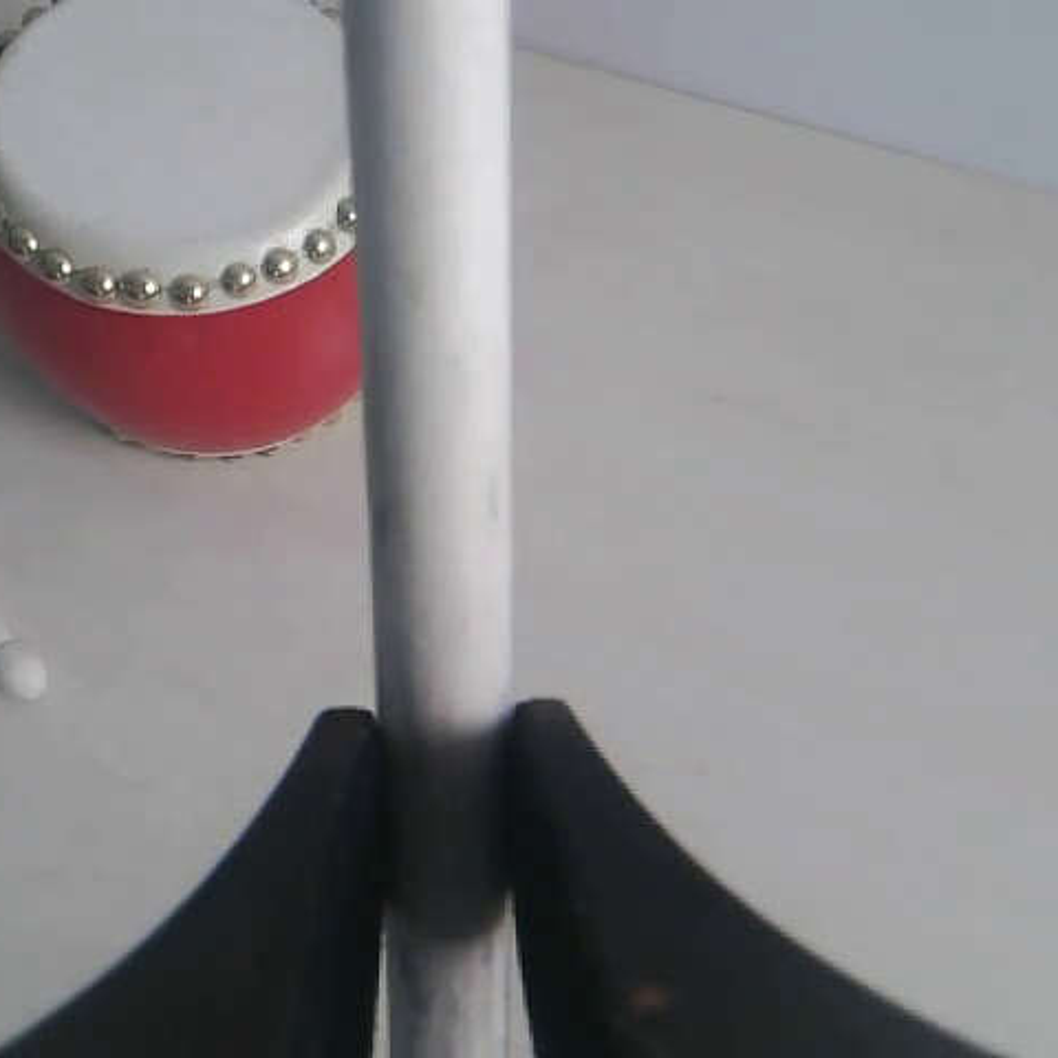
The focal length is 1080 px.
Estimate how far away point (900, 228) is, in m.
0.43
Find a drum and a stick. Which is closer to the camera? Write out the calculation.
Drum: at (159, 214), depth ~ 28.2 cm
Stick: at (430, 65), depth ~ 8.7 cm
Depths: 8.7 < 28.2
Closer: stick
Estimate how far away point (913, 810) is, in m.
0.33
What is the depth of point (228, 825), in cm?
32.0
